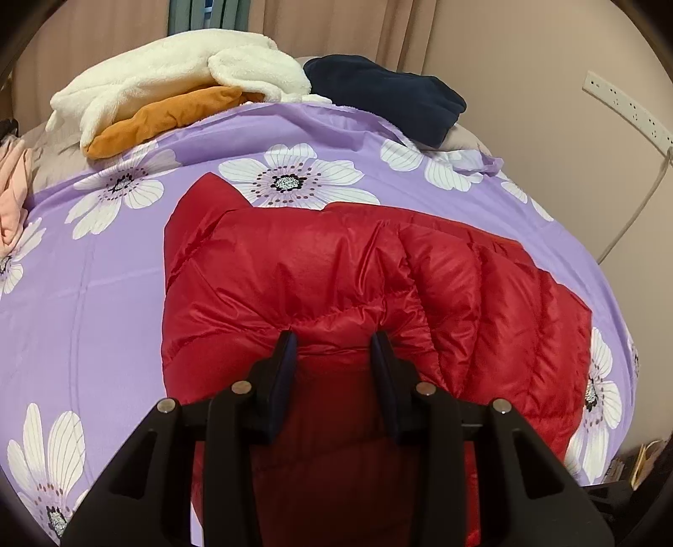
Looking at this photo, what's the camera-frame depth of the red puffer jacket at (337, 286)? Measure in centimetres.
12.7 centimetres.

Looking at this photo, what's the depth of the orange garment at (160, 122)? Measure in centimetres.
The orange garment at (160, 122) sits about 29.3 centimetres away.

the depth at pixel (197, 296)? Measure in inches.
Its depth is about 4.9 inches.

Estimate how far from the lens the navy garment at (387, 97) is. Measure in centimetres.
The navy garment at (387, 97) sits about 39.4 centimetres away.

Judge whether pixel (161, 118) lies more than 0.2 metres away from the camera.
yes

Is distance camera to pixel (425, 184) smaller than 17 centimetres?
no

